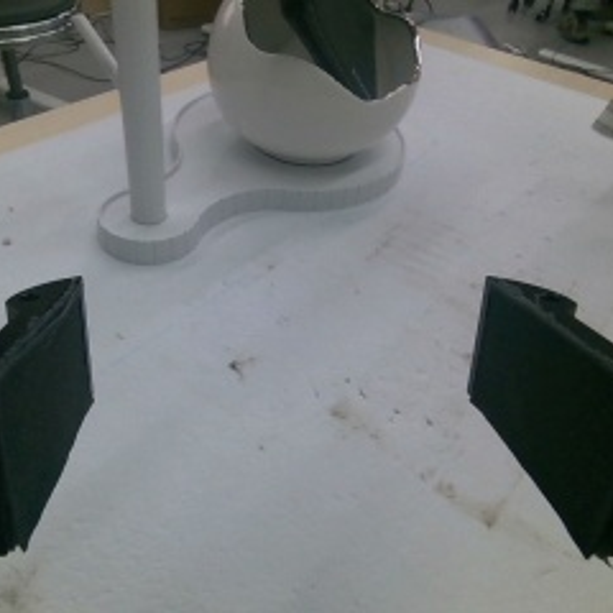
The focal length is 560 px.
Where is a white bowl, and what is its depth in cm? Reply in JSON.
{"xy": [287, 105], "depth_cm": 32.0}
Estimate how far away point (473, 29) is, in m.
2.24
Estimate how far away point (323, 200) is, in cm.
35.1
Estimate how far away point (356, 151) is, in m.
0.36
